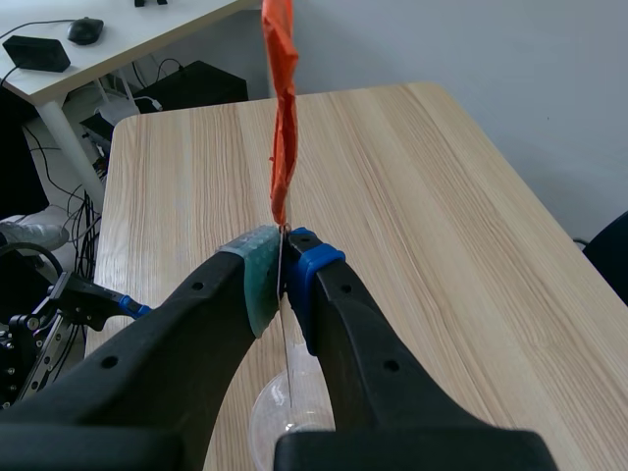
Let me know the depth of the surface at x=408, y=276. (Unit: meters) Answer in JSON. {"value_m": 0.466}
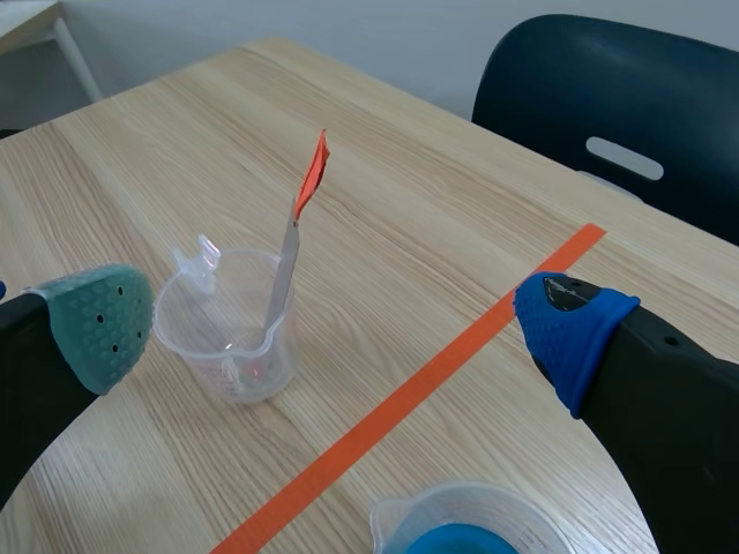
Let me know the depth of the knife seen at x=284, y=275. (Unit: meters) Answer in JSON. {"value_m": 0.287}
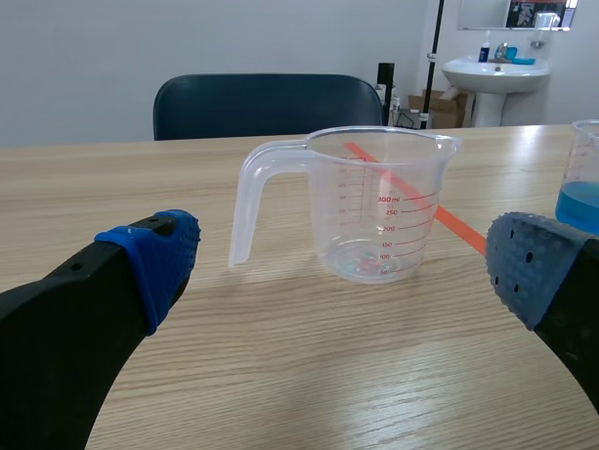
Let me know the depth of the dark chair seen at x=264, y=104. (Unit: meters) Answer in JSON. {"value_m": 0.743}
